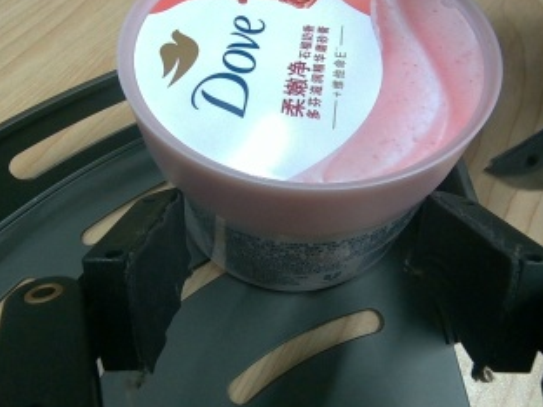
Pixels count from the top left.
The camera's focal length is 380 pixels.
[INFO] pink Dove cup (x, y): (308, 126)
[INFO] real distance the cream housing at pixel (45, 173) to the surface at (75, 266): cream housing not found
